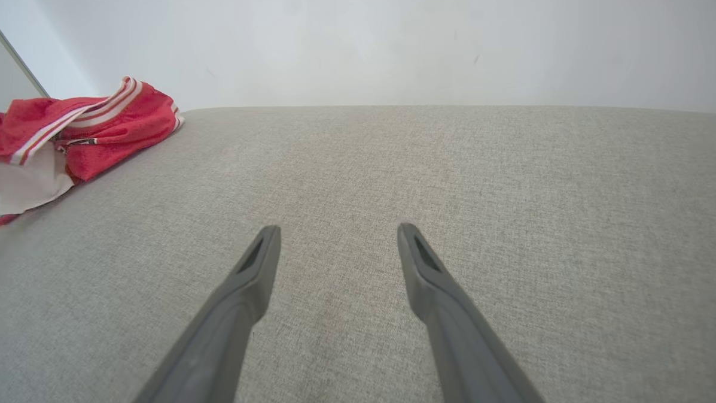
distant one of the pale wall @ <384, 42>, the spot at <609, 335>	the pale wall @ <384, 42>
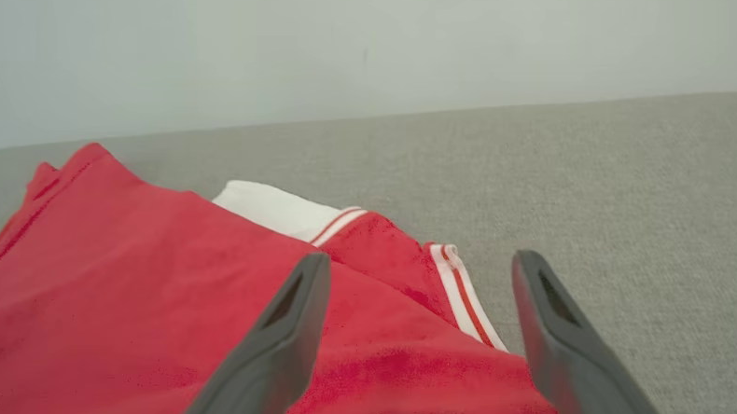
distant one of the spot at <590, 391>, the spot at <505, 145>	the spot at <505, 145>
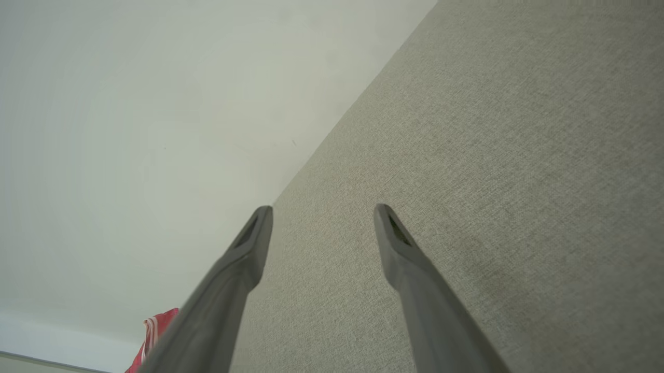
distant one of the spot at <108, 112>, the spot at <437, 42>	the spot at <108, 112>
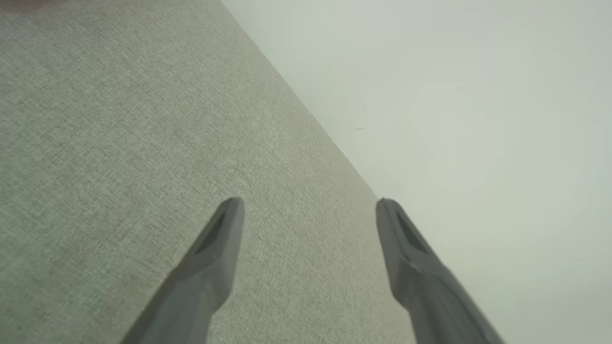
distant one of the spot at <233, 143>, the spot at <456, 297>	the spot at <233, 143>
